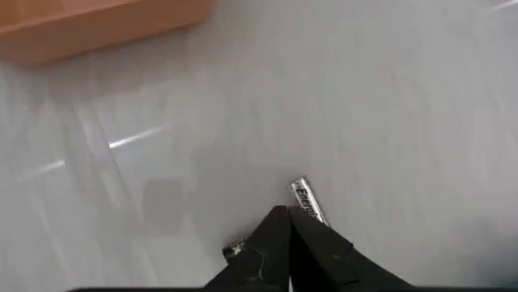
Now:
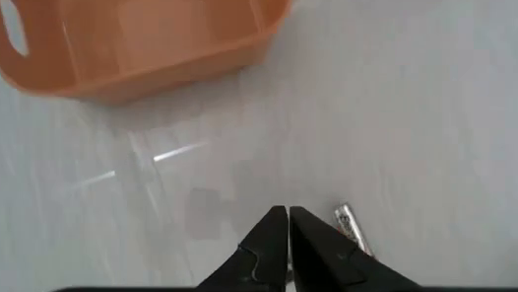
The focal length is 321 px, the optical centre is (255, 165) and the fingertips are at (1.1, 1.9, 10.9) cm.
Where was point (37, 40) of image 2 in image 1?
out of view
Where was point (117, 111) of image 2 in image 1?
[40, 76]
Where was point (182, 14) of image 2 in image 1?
out of view
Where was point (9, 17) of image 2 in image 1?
out of view
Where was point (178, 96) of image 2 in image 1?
[116, 61]
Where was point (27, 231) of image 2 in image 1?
out of view
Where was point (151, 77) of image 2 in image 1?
[74, 28]
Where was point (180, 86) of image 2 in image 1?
[117, 49]
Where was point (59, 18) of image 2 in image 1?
out of view
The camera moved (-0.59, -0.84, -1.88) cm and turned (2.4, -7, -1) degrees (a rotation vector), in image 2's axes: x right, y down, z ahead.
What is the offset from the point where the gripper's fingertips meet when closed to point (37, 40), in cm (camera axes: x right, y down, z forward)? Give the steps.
Same point in image 1: out of view, so can't triangulate
Depth ≈ 19.3 cm
Right of the camera ≈ -13.3 cm
Down from the camera ≈ -7.6 cm
Offset = (right, down, depth) − fingertips = (-13.3, -7.6, 19.3) − (1.1, 1.9, 10.9) = (-14.4, -9.5, 8.4) cm
If I closed now, would that point be between the fingertips? no
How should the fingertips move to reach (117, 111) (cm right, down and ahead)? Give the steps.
Same point in image 1: (40, 76)
Lens distortion: small, but the shift is too small to rely on once the turn is undone
Depth ≈ 22.3 cm
Right of the camera = (x − centre x) × depth / focal length = (117 − 255) × 22.3 / 321 = -9.6 cm
Down from the camera = (y − centre y) × depth / focal length = (111 − 165) × 22.3 / 321 = -3.8 cm
Offset = (right, down, depth) − fingertips = (-9.6, -3.8, 22.3) − (1.1, 1.9, 10.9) = (-10.7, -5.7, 11.4) cm
If I closed now, would that point be between the fingertips? no
